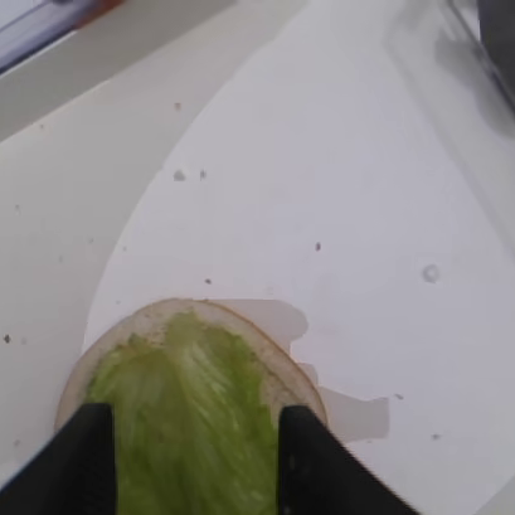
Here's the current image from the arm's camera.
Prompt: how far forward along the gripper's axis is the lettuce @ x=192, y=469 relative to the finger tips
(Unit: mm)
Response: 45

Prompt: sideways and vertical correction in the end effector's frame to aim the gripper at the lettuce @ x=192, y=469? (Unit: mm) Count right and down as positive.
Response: -1, 50

